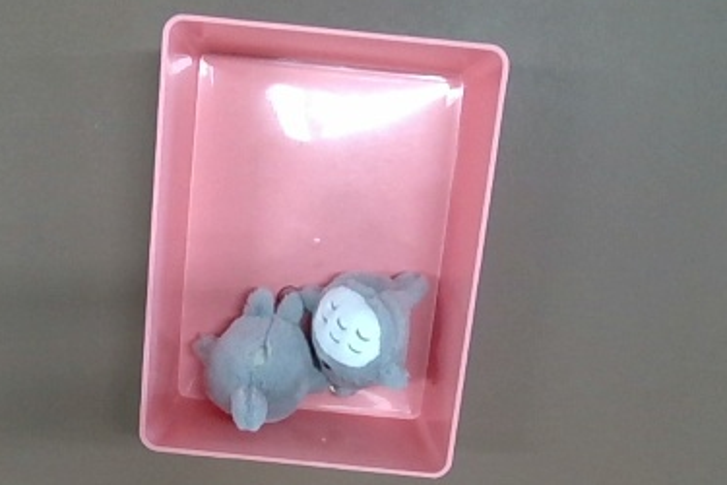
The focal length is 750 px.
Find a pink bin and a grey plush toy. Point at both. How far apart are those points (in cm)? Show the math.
Pink bin: at (320, 154), depth ~ 62.8 cm
Grey plush toy: at (260, 367), depth ~ 59.6 cm
Offset in the image plane ~ 18.2 cm
Depth offset = 62.8 - 59.6 = 3.2 cm
Total distance = sqrt(offset in the image plane**2 + depth offset**2) = sqrt(18.2**2 + 3.2**2) = 18.5 cm
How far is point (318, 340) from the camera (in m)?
0.604
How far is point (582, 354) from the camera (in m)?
0.658
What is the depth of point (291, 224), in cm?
64.1
